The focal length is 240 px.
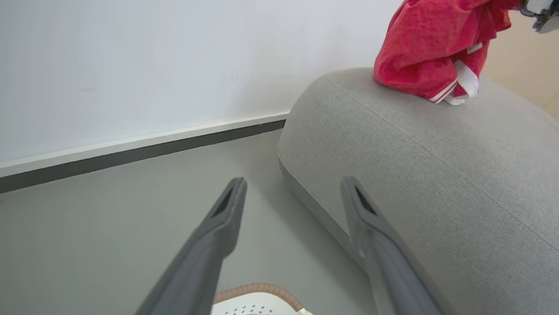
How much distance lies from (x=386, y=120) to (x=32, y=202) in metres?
0.69

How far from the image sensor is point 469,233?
12.14 inches

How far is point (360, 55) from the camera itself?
91.6cm

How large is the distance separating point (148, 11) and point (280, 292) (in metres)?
0.52

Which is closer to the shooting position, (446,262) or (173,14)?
(446,262)

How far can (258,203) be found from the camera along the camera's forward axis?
0.60m

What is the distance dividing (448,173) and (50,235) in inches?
26.89

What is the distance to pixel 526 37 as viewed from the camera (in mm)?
983

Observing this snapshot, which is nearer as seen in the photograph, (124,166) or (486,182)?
(486,182)

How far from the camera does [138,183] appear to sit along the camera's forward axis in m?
0.55

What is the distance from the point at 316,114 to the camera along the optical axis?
467 millimetres

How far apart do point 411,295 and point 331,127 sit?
405mm

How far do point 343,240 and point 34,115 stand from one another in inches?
25.14

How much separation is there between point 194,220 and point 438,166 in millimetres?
481

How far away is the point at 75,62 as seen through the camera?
0.41m

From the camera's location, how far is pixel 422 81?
399 mm

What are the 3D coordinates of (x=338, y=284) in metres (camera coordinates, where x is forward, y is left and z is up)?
(0.490, -0.130, -0.274)

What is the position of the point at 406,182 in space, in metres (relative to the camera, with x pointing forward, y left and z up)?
(0.358, -0.200, -0.039)

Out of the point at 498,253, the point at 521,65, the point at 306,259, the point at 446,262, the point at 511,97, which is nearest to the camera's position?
the point at 498,253

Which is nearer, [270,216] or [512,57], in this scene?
[270,216]

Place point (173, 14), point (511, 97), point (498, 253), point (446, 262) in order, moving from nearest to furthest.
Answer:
point (498, 253) < point (446, 262) < point (173, 14) < point (511, 97)

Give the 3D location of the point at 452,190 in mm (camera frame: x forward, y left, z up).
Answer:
(324, -252, -48)

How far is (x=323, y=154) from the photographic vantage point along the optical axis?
0.46 metres
